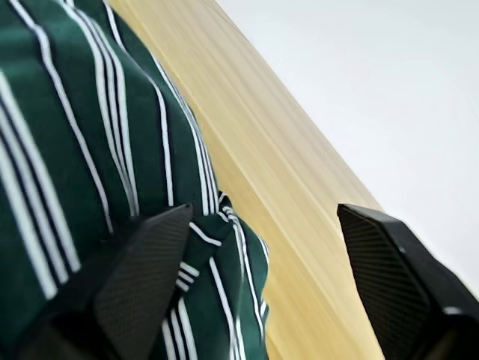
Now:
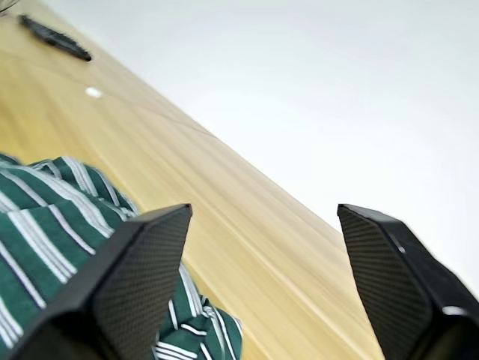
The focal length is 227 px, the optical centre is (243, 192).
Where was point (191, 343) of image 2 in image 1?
moved
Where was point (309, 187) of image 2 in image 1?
[354, 125]
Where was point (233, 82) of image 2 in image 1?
out of view
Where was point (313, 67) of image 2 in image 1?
out of view
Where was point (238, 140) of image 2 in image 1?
[284, 49]
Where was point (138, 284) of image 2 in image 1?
on the gripper
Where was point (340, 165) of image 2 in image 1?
[402, 106]
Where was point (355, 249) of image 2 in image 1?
on the gripper
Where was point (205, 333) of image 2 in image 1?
moved
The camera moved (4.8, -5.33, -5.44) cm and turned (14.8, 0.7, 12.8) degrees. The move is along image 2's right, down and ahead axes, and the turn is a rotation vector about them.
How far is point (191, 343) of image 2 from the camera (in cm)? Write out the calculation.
Match in image 1: it moved, so can't triangulate
Depth by eye: about 15.5 cm
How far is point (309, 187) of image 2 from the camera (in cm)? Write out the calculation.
Match in image 1: (354, 125)
Lens distortion: small
Corrected for the turn = (354, 125) rotated by (-14.8, -0.7, -12.8) degrees = (335, 164)
Disparity in x = 335 - 309 = 26 px
Pixels from centre = 335 - 243 = 92 px
Depth = (focal length * move right - pixels from centre * move ahead) / disparity = (227 * 4.8 - 92 * (-5.44)) / 26 = (1089.6 - (-500.48)) / 26 = 1590.08 / 26 = 61.2 cm
